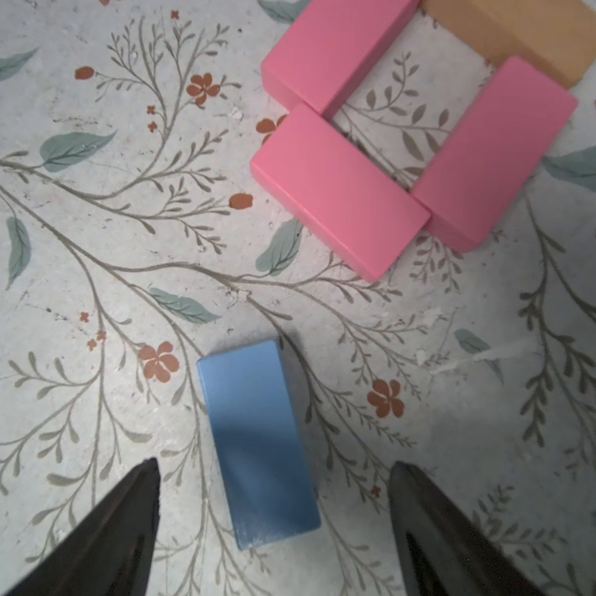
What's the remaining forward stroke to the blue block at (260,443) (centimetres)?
Approx. 1.6 centimetres
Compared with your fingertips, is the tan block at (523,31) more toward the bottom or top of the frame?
Top
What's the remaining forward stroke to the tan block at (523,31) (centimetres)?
Approx. 8.3 centimetres
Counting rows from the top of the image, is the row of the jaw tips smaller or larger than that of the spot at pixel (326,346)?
Larger
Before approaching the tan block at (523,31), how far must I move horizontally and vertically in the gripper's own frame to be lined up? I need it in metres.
0.086 metres right; 0.113 metres up
